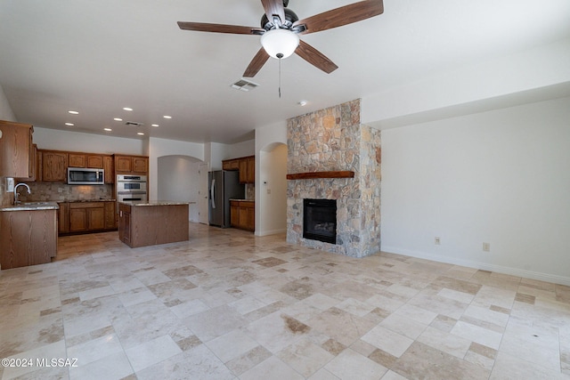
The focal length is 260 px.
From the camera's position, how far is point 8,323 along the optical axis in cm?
228

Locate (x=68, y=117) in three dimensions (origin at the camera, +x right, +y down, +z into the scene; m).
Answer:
(-4.64, -1.56, 5.50)

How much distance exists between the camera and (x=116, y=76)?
3516mm

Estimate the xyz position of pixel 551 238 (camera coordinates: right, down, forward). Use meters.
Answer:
(3.48, 0.63, 3.35)

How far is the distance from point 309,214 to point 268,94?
2481 mm

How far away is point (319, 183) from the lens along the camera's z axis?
503 centimetres

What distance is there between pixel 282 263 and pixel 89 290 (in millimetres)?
2507

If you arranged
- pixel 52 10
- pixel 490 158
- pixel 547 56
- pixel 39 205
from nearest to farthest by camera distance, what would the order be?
pixel 52 10, pixel 547 56, pixel 490 158, pixel 39 205

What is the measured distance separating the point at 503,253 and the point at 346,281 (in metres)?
2.39

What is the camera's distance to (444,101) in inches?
137

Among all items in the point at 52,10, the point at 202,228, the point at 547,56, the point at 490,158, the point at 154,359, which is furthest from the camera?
the point at 202,228

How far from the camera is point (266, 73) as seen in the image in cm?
341

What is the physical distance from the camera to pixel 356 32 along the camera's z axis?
2533mm

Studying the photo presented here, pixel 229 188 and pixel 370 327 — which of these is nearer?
pixel 370 327

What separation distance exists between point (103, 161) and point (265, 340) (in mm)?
7347

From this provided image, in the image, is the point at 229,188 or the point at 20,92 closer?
the point at 20,92

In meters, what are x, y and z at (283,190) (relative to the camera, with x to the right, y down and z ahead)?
(-0.04, 0.00, 7.19)

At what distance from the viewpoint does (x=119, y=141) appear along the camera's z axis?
764 centimetres

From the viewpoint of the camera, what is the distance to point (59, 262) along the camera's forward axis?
4125 mm

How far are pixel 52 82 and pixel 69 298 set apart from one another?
307cm

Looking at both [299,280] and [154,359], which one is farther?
[299,280]

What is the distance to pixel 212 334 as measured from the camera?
6.98ft

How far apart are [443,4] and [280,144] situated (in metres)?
4.52
